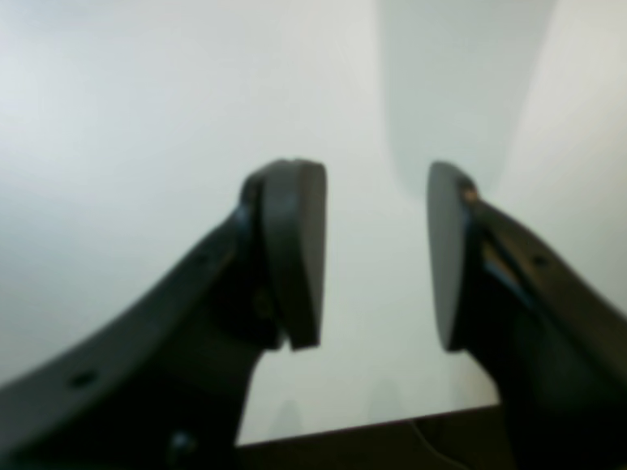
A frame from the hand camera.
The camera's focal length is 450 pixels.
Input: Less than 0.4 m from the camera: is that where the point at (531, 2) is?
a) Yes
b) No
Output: a) Yes
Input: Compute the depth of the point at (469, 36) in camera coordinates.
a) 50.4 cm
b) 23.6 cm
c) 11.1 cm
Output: b) 23.6 cm
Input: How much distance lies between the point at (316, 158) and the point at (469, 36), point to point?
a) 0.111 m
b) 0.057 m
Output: a) 0.111 m
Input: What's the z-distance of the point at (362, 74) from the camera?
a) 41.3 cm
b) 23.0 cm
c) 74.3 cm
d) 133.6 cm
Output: b) 23.0 cm
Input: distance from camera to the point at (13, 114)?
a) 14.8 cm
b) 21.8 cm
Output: b) 21.8 cm
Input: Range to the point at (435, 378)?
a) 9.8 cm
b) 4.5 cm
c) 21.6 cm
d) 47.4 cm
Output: c) 21.6 cm
